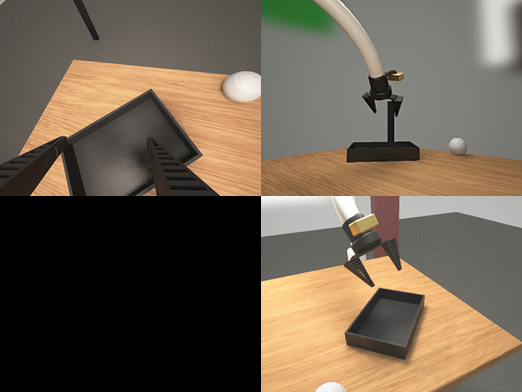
d(the ball @ (x=243, y=86), the tray @ (x=123, y=150)):
10.2 inches
the ball @ (x=243, y=86) depth (from camera):
8.1 inches
the point at (x=236, y=90) distance to camera:
8.5 inches
estimated depth of the tray @ (x=123, y=150):
9.6 inches
